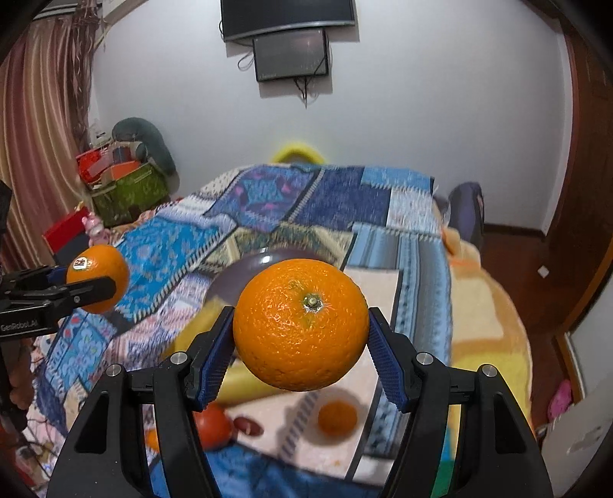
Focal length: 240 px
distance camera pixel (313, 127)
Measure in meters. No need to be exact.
1.21m
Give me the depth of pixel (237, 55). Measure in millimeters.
974mm
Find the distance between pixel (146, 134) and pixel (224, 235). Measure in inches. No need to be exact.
53in
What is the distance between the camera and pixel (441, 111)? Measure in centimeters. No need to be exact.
99cm
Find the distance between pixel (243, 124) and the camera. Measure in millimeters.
1248mm
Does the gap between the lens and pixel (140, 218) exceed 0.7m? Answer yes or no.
Yes
